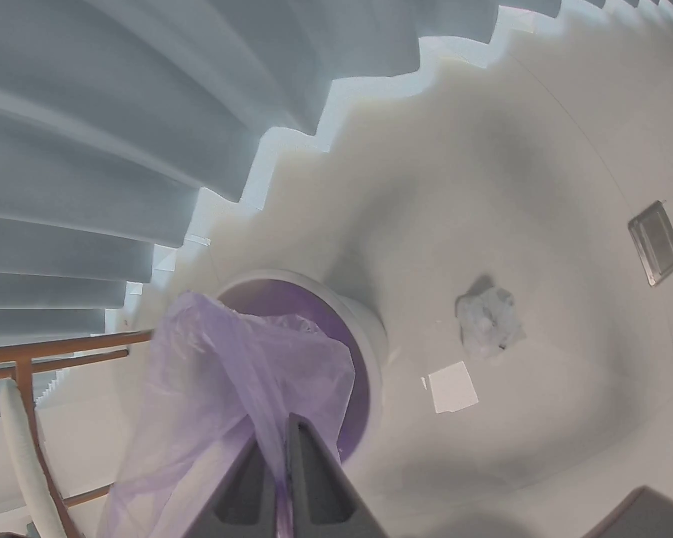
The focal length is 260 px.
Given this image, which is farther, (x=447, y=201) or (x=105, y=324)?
(x=105, y=324)

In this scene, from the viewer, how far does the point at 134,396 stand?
63.4 centimetres

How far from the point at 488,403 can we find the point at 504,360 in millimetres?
74

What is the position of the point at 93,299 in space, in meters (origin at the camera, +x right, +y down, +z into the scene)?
(-0.703, 0.076, 0.550)

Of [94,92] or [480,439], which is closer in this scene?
[94,92]

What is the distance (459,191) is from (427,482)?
501 millimetres

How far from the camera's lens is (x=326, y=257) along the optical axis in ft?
1.570

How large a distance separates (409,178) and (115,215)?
1.781ft

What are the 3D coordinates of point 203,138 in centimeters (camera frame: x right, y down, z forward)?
(-21.6, -22.7, 38.1)

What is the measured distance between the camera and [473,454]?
0.353 metres

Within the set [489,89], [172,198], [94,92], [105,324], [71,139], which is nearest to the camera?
[94,92]

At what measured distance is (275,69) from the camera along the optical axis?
315 mm

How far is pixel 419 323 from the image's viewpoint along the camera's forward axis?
1.363 ft

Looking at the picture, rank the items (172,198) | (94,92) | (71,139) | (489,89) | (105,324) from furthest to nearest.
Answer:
(105,324) → (172,198) → (489,89) → (71,139) → (94,92)

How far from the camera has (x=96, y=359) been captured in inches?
22.90

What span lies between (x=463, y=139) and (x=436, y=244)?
0.195 metres

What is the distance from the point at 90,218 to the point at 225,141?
0.937 ft

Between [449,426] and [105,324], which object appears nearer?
[449,426]

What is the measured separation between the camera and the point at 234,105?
39.8 centimetres

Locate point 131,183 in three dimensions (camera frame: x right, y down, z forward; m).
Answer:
(-0.379, -0.174, 0.388)

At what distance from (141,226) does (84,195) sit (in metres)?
0.138

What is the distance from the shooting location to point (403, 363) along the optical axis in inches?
16.31

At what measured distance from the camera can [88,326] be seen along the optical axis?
63.4 cm
